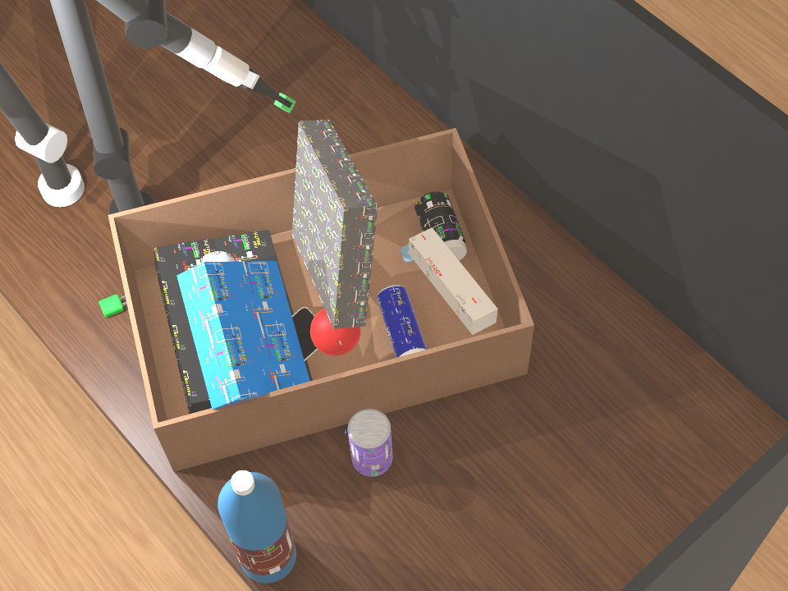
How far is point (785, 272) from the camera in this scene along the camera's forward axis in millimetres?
1801

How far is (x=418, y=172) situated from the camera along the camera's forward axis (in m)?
2.220

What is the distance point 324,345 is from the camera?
6.510ft

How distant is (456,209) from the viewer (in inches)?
89.37

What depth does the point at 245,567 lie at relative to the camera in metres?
1.900

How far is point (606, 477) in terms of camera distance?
2.011 metres

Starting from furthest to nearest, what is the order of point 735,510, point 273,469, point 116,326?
point 116,326, point 273,469, point 735,510

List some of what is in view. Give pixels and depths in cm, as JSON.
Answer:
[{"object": "can", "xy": [370, 442], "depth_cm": 191.9}]

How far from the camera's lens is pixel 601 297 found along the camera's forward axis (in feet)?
7.137

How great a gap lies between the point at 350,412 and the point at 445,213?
399 millimetres

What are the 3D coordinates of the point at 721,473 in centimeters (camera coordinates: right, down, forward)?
(52.1, 28.2, 201.0)

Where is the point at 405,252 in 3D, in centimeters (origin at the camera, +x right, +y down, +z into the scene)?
(2.1, -7.5, 219.4)

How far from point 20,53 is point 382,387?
106.5 cm

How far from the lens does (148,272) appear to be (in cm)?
222.0

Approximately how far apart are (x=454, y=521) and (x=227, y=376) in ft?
1.399

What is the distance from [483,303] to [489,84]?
381mm

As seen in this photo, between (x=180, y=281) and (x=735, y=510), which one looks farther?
(x=180, y=281)

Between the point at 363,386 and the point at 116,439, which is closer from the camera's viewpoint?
the point at 363,386
